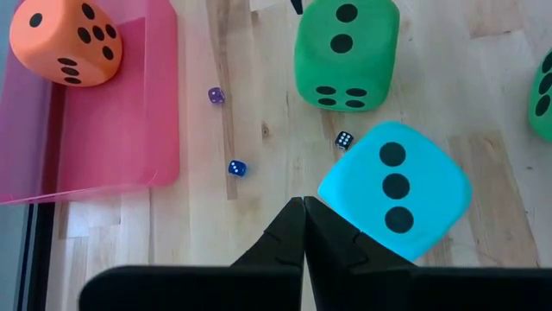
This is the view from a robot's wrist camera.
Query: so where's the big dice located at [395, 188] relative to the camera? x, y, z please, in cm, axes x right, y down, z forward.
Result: (7.6, 2.0, 18.1)
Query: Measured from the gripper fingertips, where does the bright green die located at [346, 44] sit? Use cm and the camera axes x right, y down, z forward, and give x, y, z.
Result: (4.2, -10.6, 10.3)
